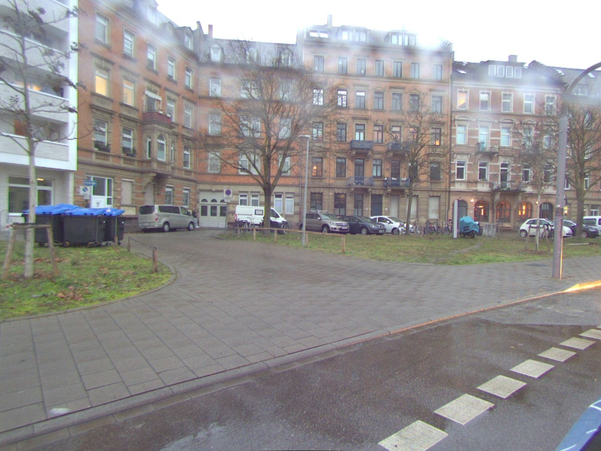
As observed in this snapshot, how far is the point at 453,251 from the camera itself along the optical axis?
1587 cm

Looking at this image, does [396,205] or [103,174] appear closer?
[103,174]

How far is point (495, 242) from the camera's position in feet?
66.8

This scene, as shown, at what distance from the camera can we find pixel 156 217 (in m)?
26.5

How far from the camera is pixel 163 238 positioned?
19605 millimetres

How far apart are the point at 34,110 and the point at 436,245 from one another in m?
16.8

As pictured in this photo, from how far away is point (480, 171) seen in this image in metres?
40.1

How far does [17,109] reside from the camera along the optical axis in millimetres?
7175

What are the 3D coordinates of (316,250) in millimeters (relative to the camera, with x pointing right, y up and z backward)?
(616, -909, -14150)

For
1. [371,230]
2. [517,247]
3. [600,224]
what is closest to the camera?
[517,247]

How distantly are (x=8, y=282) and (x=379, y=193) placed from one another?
35.5 meters

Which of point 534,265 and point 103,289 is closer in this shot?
point 103,289

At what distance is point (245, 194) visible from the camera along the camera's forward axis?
37.9m

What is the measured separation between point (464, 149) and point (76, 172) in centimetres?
3591

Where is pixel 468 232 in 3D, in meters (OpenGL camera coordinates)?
(10.99, -0.41, -24.31)

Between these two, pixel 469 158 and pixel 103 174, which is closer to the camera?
pixel 103 174

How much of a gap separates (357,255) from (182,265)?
5.58 meters

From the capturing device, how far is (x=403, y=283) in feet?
26.9

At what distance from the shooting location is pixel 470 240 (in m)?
21.9

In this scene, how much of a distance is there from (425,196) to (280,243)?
2709 centimetres

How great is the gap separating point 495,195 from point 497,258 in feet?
100

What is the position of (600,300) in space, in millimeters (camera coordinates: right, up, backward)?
(5901, -1424, -7324)

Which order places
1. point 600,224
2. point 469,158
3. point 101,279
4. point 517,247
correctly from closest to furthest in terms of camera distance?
point 101,279 → point 517,247 → point 600,224 → point 469,158
